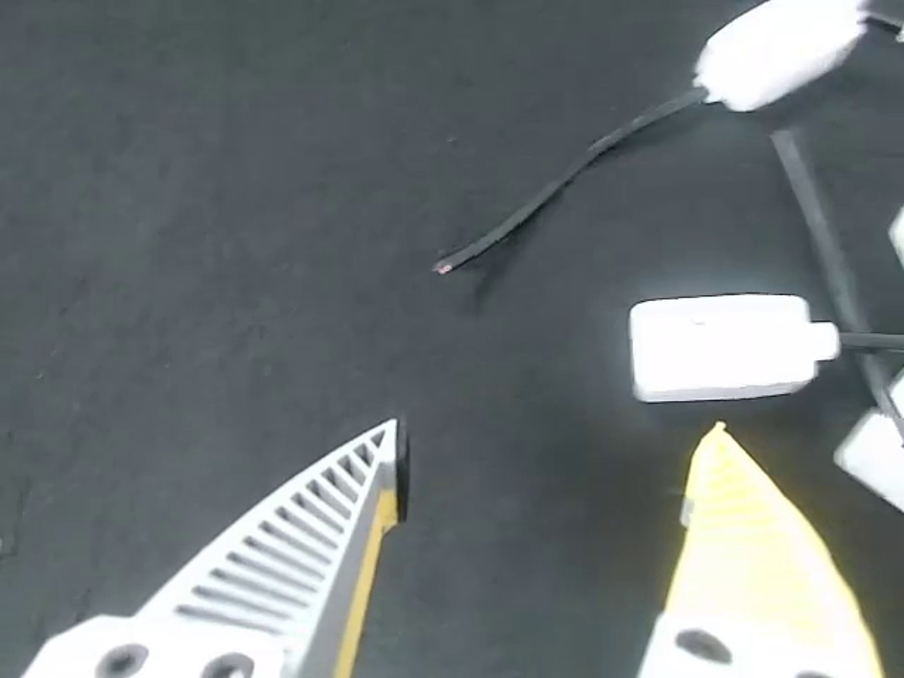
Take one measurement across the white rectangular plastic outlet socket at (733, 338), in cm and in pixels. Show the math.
Physical size: about 3.0 cm
Opposite edges: (731, 295), (737, 398)
Size in the image = sqrt((737 - 731)^2 + (398 - 295)^2) = 103 px
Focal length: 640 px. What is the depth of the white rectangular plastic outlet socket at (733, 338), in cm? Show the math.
Depth = focal length * physical size / size in the image = 640 * 3.0 / 103 = 18.6 cm
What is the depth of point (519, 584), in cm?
18.6
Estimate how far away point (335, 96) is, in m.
0.243
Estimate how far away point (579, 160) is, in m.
0.226
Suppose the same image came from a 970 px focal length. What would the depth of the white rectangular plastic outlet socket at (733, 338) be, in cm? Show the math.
Depth = focal length * physical size / size in the image = 970 * 3.0 / 103 = 28.3 cm
